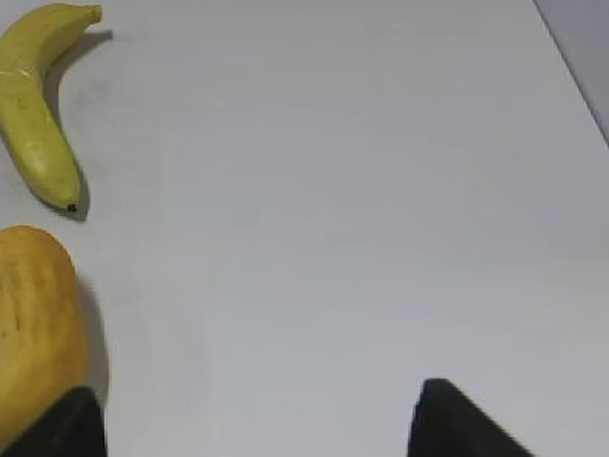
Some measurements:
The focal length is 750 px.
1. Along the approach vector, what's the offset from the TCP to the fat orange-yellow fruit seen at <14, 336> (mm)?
~197 millimeters.
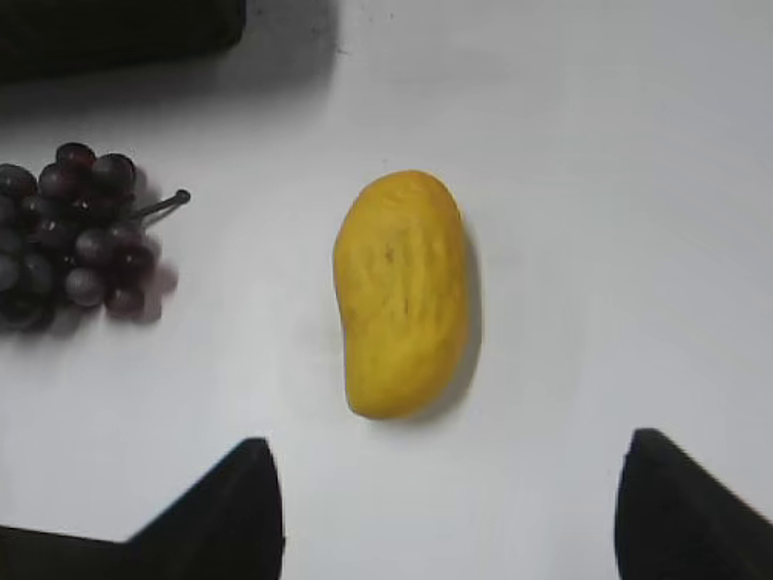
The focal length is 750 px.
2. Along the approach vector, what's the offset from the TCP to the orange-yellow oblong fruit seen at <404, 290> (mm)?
~203 millimeters.
